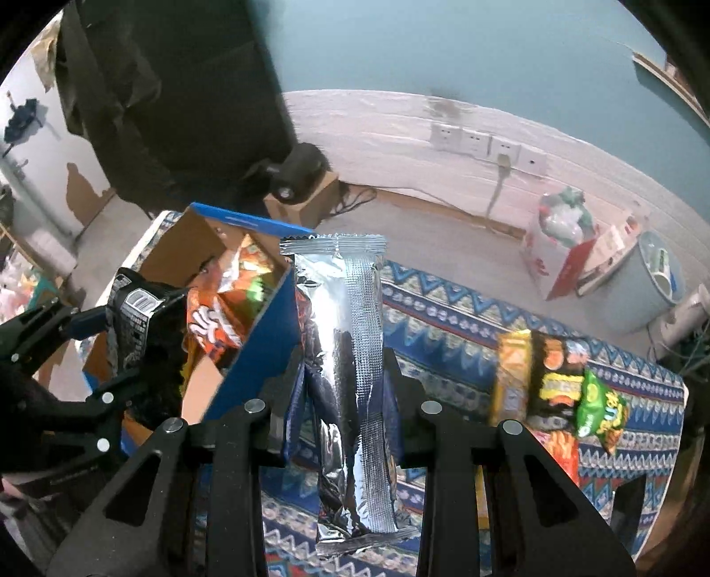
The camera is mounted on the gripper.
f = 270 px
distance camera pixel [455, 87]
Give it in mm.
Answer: 518 mm
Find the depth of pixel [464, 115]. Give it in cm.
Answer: 57.5 cm
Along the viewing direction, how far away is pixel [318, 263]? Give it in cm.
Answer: 11.0 cm
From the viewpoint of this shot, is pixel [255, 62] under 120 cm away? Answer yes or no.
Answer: yes
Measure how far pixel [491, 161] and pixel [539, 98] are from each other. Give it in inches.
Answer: 9.8 in
